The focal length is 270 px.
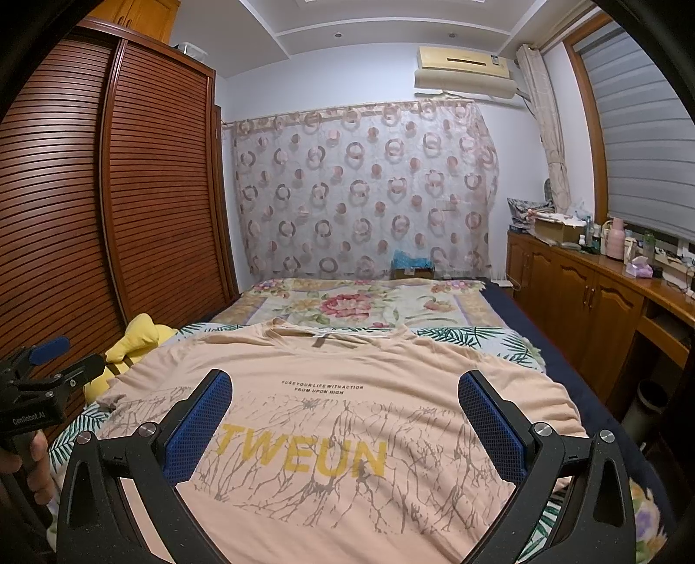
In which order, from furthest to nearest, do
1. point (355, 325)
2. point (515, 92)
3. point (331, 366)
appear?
1. point (515, 92)
2. point (355, 325)
3. point (331, 366)

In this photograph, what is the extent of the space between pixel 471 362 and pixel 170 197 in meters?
1.266

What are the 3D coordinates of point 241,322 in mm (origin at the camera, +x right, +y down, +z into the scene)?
(-461, 117, 1115)

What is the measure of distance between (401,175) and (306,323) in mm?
1538

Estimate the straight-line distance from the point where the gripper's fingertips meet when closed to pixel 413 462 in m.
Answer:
0.164

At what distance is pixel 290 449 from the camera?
0.243 metres

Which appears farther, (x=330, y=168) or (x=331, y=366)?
(x=330, y=168)

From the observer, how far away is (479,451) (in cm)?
21.1

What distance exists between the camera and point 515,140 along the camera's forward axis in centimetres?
176.7

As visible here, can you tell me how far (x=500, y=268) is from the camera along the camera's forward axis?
2.173 metres

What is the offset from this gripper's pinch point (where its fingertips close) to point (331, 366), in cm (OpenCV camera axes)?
(-2.3, 6.8, 25.6)

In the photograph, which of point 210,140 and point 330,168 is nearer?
point 210,140

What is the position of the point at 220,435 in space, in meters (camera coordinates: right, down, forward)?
(-0.146, 0.162, 0.256)

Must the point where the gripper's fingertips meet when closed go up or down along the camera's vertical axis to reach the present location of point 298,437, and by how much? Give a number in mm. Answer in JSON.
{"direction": "down", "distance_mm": 117}

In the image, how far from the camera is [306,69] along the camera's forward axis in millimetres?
1786

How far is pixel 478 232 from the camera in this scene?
2081 millimetres

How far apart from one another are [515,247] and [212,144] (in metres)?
2.356

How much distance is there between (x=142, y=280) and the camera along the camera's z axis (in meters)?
0.833

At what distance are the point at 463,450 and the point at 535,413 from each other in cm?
11.5

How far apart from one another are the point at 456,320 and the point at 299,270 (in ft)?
5.281

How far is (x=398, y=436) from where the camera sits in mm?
252

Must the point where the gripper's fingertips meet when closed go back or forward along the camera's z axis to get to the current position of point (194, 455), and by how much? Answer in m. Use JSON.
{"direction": "back", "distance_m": 0.060}

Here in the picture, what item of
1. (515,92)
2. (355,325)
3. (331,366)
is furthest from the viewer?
(515,92)

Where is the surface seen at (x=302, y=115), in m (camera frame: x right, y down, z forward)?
(-0.377, -1.558, 1.933)

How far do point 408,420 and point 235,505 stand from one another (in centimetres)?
20.2

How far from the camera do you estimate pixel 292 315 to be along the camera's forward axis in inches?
48.80
